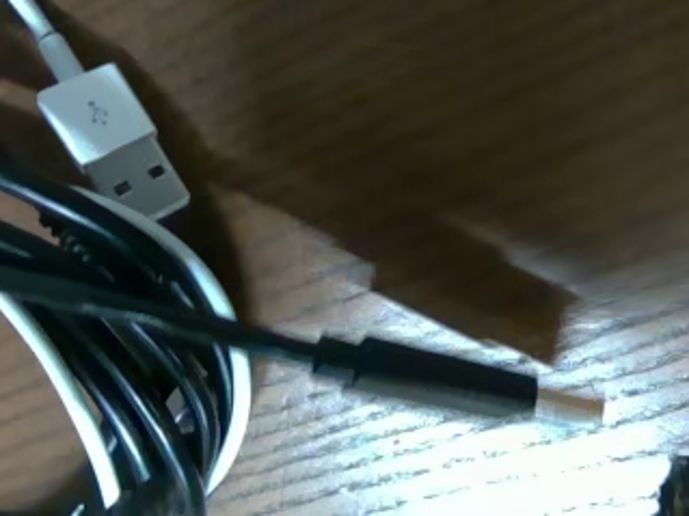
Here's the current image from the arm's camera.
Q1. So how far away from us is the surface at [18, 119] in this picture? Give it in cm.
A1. roughly 13.0 centimetres

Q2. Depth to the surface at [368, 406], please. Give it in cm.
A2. roughly 13.2 centimetres

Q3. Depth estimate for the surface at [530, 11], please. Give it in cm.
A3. roughly 10.9 centimetres

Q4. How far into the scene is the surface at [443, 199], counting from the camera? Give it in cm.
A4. roughly 11.9 centimetres

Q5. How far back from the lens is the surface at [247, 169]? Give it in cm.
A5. roughly 12.4 centimetres

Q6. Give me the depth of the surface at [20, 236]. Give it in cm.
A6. roughly 11.7 centimetres

